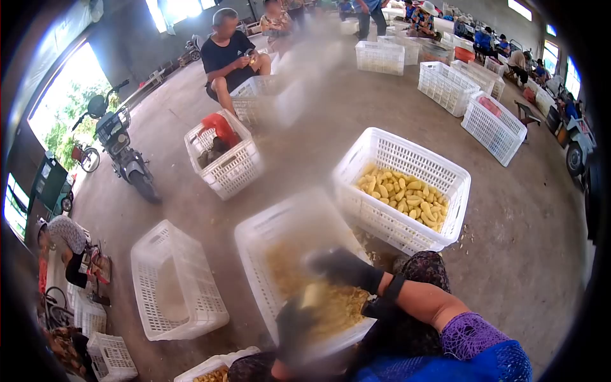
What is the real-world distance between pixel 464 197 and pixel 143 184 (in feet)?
6.181

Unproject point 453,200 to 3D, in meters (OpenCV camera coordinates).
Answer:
(0.673, 0.026, 0.680)

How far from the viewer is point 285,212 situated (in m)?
0.739

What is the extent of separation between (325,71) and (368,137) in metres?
1.263

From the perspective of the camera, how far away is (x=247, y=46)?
3.796 ft

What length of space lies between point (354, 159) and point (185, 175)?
47.50 inches

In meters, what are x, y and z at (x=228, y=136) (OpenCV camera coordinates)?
(-0.501, -0.398, 1.215)

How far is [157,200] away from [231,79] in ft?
3.639

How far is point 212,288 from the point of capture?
0.796 m

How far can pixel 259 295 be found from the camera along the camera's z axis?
54.7 centimetres

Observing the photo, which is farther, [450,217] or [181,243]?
[181,243]

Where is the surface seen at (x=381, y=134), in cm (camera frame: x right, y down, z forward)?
(35.5, -26.9, 79.7)

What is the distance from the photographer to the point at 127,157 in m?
1.016

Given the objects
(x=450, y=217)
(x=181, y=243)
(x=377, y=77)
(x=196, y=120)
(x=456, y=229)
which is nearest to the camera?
(x=456, y=229)

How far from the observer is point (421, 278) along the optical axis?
0.328 meters

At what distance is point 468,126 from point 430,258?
49.25 inches

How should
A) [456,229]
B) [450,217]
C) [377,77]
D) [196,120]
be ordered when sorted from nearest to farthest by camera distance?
[456,229]
[450,217]
[377,77]
[196,120]

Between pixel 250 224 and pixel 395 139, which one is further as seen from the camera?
pixel 395 139

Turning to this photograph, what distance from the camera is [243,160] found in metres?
1.005

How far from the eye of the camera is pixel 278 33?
68.11 inches

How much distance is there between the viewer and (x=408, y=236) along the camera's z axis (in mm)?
662

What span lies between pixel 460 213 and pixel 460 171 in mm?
193
